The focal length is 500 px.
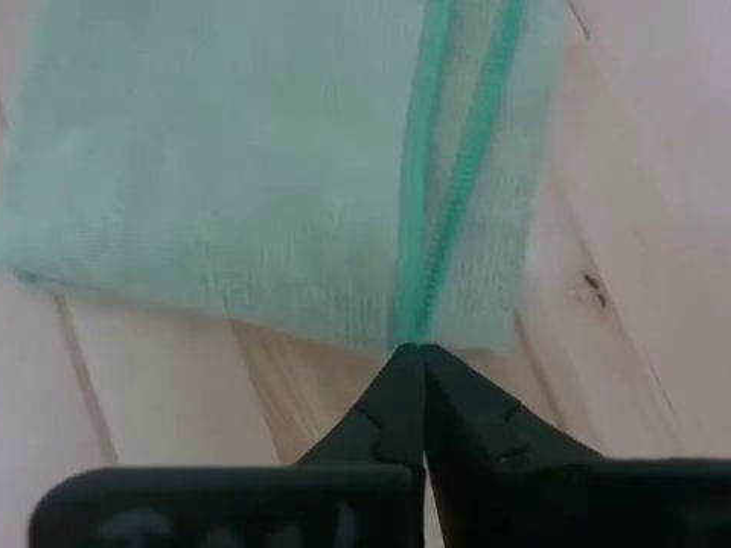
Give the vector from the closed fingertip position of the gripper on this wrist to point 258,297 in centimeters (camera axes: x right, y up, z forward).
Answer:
(-4.3, 1.2, 3.5)

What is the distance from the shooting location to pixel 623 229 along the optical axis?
5.73 inches

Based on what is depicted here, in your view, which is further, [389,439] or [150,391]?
[150,391]

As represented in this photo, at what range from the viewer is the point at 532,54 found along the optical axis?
0.492 ft

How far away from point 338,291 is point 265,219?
0.098 ft

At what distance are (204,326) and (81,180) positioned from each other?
58 millimetres

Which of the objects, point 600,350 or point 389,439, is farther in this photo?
point 600,350

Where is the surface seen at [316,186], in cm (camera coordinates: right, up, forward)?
(-1.4, 2.6, 14.5)

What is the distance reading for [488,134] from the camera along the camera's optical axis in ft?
0.483

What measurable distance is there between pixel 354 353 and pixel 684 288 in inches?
3.89

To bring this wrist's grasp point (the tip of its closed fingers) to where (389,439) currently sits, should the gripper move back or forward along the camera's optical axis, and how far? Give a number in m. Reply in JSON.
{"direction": "back", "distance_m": 0.045}

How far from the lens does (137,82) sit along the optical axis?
150 millimetres

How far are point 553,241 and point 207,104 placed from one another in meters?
0.111

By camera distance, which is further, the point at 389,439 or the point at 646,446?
the point at 646,446

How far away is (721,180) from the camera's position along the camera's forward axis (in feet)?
0.479

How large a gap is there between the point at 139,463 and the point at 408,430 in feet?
0.360

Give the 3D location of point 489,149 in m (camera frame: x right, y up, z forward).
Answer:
(0.037, 0.037, 0.147)

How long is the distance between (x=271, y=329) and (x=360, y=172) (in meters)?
0.053

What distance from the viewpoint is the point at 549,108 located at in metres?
0.149

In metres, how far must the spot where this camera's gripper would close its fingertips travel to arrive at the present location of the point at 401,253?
0.042

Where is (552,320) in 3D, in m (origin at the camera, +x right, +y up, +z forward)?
(0.054, -0.014, 0.144)

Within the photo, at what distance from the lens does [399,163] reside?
14.5 cm

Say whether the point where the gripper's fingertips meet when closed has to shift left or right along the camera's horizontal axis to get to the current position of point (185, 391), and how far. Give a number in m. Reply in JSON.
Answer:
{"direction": "left", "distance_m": 0.064}

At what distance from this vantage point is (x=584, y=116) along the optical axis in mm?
149

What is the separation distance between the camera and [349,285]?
0.143m
